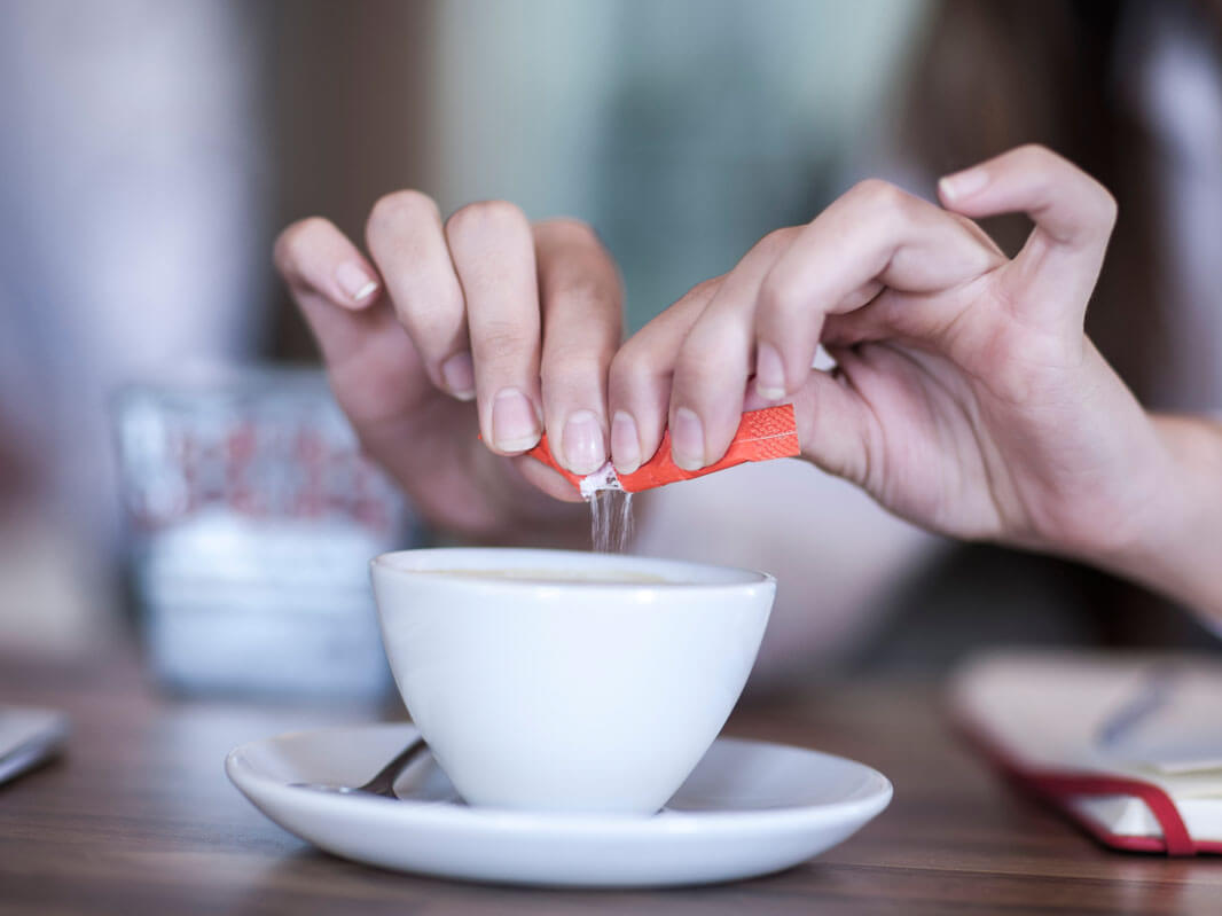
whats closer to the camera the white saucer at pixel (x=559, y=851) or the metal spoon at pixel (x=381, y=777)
white saucer
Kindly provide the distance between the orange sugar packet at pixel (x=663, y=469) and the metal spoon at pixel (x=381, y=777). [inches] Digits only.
4.0
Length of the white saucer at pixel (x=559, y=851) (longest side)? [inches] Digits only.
5.4
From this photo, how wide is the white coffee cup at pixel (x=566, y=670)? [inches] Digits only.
3.0
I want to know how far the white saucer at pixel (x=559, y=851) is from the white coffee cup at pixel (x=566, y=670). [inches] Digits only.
1.6
